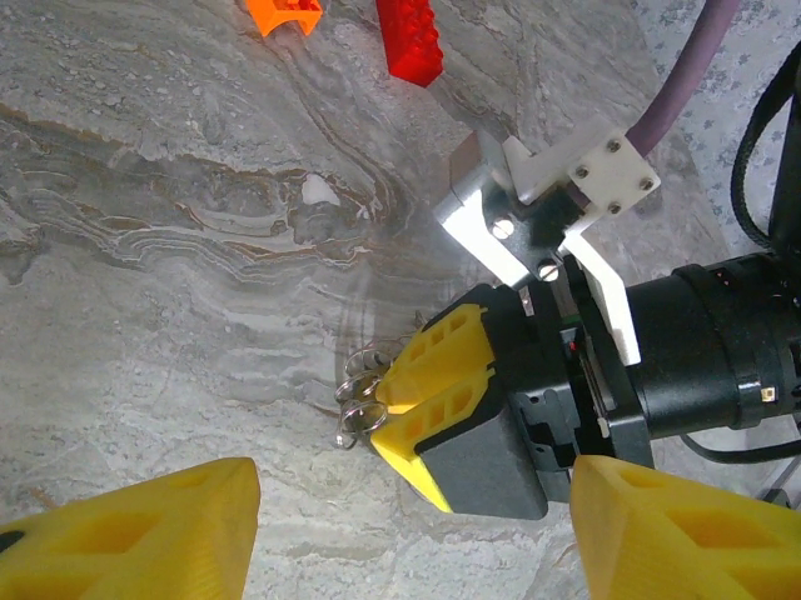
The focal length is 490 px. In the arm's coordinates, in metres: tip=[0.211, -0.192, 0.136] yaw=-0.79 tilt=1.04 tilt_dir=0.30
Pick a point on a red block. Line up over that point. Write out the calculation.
Red block: pixel (409, 34)
Going straight down, the gripper lands at: (214, 502)
Offset right in the image ≈ 0.068 m
Offset up in the image ≈ 0.276 m
Image right, in the arm's axes = (cos(yaw), sin(yaw)) = (cos(-0.79), sin(-0.79)) = (0.704, -0.710)
Image up, in the arm's axes = (-sin(yaw), cos(yaw)) = (0.710, 0.704)
Move = offset right × image right + offset up × image up = 0.068 × (0.704, -0.710) + 0.276 × (0.710, 0.704) = (0.244, 0.146) m
New position = tip + move = (0.211, -0.192) + (0.244, 0.146) = (0.455, -0.046) m
Length of the move = √(0.244² + 0.146²) = 0.284 m
Lined up to begin with (within 0.02 m)? 0.284 ≥ 0.02, so no
